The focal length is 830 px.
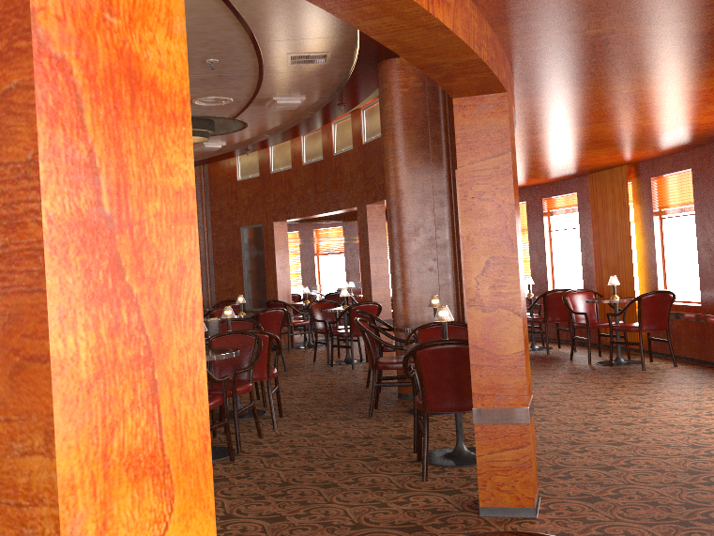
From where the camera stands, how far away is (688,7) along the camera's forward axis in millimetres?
3476

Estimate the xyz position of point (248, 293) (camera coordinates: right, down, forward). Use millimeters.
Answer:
(-1862, 432, 14216)

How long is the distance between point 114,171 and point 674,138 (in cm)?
724

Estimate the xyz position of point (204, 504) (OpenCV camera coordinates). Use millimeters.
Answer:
(-275, 425, 1502)

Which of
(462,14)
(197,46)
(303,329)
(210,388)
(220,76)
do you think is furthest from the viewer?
(303,329)

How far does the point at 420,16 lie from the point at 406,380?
5.37m

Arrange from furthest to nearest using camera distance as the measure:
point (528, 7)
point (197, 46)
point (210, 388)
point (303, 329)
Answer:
point (303, 329), point (197, 46), point (210, 388), point (528, 7)

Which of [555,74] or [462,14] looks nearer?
[462,14]

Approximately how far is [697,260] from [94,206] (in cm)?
857

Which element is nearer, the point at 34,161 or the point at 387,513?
the point at 34,161

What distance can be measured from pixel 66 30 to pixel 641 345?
26.8ft

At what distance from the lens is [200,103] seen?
30.8ft

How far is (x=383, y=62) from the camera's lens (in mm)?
7731

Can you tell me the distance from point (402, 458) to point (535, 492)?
1.43 m

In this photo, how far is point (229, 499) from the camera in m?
4.67

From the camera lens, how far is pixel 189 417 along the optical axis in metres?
1.48

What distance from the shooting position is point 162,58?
4.82 feet

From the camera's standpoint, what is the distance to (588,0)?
328cm

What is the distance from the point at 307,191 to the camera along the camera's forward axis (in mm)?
12573

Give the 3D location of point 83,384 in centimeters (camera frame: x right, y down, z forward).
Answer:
(-42, 18, 128)

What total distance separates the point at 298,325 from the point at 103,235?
11.6m

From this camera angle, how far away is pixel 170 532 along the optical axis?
143 centimetres

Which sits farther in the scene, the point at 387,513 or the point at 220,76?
the point at 220,76
